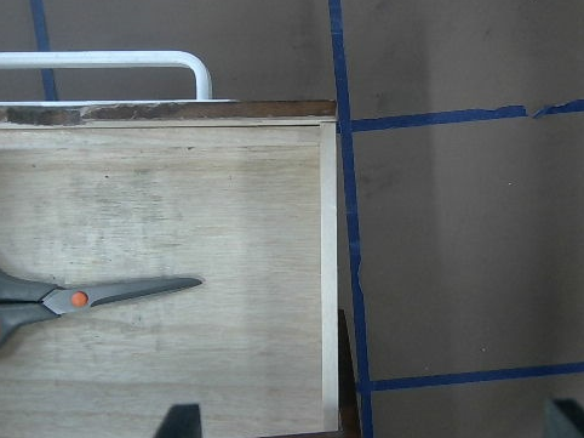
vertical aim offset for the drawer located at x=240, y=232, gripper frame ... up by 0.022 meters
measured depth of the scissors located at x=58, y=301 ... 0.365 meters
the drawer located at x=240, y=232 offset from the fingertips along pointing direction ... 0.212 meters
the scissors located at x=58, y=301 lateral position vs fingertips ... left by 0.188 meters
TCP lateral offset to the drawer located at x=240, y=232 ... left by 0.070 meters
